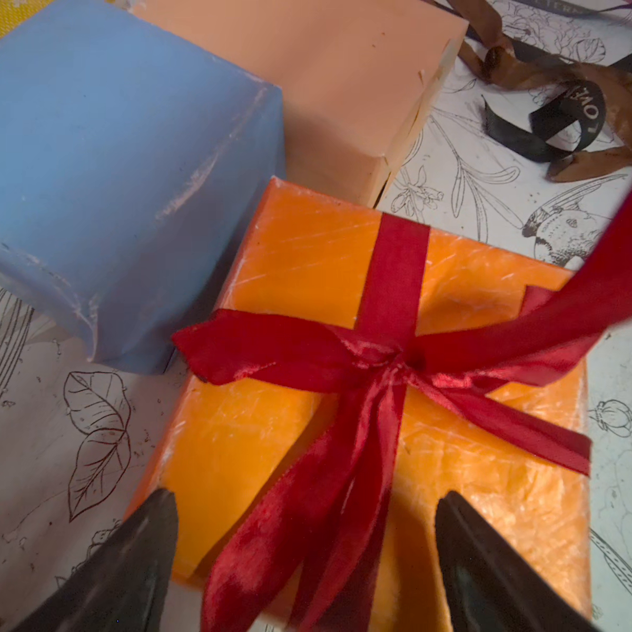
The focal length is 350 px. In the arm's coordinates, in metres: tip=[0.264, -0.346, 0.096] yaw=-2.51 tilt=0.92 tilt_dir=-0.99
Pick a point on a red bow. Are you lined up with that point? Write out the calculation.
Red bow: pixel (389, 362)
Going straight down, the gripper lands at: (308, 510)
Gap right in the image: about 0.024 m
Gap up in the image: about 0.037 m
Image right, in the arm's axes = (cos(yaw), sin(yaw)) = (cos(-2.51), sin(-2.51)) = (-0.807, -0.590)
Image up, in the arm's axes = (-sin(yaw), cos(yaw)) = (0.590, -0.807)
Move = gap right * image right + gap up * image up = 0.024 * (-0.807, -0.590) + 0.037 * (0.590, -0.807) = (0.002, -0.044) m
Target = tip + move = (0.264, -0.346) + (0.002, -0.044) = (0.266, -0.390) m
Length of the move = sqrt(0.002^2 + (-0.044)^2) = 0.044 m
Lined up (within 0.02 m)? 0.044 >= 0.02, so no
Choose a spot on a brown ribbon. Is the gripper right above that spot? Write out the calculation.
Brown ribbon: pixel (532, 73)
Going straight down, the gripper lands at: (308, 510)
Gap right in the image: about 0.185 m
Gap up in the image: about 0.285 m
Image right, in the arm's axes = (cos(yaw), sin(yaw)) = (cos(-2.51), sin(-2.51)) = (-0.807, -0.590)
Image up, in the arm's axes = (-sin(yaw), cos(yaw)) = (0.590, -0.807)
Move = gap right * image right + gap up * image up = 0.185 * (-0.807, -0.590) + 0.285 * (0.590, -0.807) = (0.019, -0.339) m
Target = tip + move = (0.264, -0.346) + (0.019, -0.339) = (0.283, -0.685) m
Length of the move = sqrt(0.019^2 + (-0.339)^2) = 0.340 m
Lined up (within 0.02 m)? 0.340 >= 0.02, so no
